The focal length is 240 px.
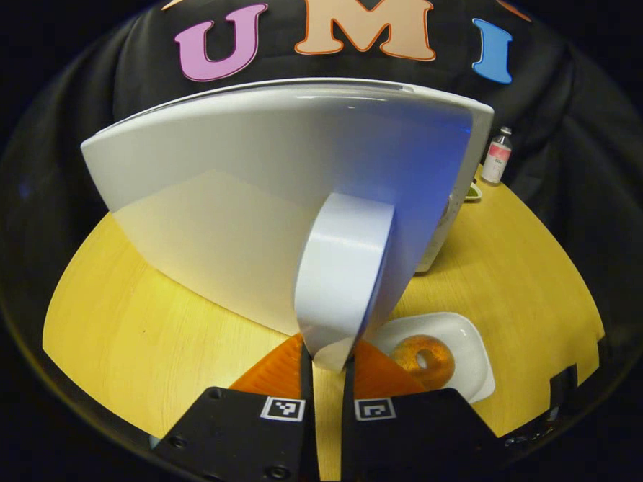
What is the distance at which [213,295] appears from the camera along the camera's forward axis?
0.20 m

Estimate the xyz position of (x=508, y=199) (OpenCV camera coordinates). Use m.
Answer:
(0.425, -0.108, 0.390)

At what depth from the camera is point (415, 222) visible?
76 mm

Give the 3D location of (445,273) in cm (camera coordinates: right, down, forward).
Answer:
(16.6, 4.9, 27.3)

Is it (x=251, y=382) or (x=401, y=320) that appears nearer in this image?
(x=251, y=382)

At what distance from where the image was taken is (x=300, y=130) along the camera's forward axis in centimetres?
6.3

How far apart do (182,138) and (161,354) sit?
0.887 feet

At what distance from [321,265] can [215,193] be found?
69 mm

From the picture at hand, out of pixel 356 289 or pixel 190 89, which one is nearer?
pixel 356 289

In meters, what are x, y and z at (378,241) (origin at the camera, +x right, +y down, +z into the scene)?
(0.016, 0.000, 0.062)

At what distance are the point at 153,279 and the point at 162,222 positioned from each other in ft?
0.70

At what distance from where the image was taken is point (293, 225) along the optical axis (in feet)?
0.30

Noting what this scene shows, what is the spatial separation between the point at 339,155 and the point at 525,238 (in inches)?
17.20

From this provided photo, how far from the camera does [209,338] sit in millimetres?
219

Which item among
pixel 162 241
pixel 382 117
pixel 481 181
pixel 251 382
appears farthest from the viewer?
pixel 481 181

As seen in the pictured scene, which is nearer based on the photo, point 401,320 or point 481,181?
point 401,320

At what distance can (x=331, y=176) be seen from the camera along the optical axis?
7.2cm

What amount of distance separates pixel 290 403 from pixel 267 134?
105 mm

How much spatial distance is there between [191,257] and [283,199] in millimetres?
117

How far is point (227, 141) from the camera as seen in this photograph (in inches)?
2.93

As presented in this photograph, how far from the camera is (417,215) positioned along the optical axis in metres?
0.07

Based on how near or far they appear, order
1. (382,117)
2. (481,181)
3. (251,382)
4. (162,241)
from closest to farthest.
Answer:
(382,117), (251,382), (162,241), (481,181)

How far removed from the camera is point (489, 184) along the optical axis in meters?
0.44
